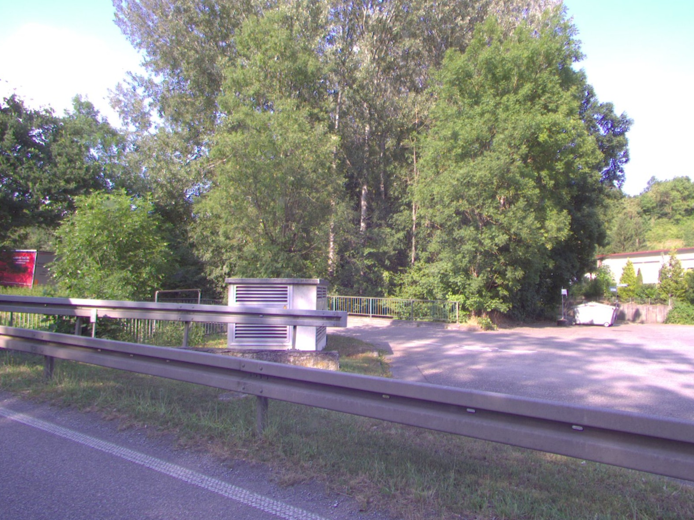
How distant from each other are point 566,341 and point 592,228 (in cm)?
960

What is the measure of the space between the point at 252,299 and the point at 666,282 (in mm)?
42597

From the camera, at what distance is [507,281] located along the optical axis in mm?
20009

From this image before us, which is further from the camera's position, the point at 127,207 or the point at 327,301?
the point at 127,207

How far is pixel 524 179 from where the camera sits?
18.0m

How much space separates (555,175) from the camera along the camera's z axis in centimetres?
2012

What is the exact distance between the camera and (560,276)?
28024 millimetres

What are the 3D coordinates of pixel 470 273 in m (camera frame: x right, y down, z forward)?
(6.26, 0.66, 21.55)

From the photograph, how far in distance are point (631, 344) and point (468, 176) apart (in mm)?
8781

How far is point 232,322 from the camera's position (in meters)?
8.21

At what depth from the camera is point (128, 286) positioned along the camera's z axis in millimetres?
15897

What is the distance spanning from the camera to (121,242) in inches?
617

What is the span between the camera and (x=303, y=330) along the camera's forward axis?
32.8 ft

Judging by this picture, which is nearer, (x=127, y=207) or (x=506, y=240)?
(x=127, y=207)

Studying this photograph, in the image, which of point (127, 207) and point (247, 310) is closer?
point (247, 310)

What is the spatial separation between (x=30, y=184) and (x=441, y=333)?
2081cm

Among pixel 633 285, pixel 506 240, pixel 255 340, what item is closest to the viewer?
pixel 255 340

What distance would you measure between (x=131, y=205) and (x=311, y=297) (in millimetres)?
9716

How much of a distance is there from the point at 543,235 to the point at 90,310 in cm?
1780

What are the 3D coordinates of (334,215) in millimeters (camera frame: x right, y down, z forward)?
(-389, -1422, 14463)

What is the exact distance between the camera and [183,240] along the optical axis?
31198 millimetres

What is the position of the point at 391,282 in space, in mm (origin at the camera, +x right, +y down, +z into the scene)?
(3120, 1544, 30235)

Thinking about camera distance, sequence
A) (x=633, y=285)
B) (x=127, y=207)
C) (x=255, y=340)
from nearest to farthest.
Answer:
(x=255, y=340)
(x=127, y=207)
(x=633, y=285)
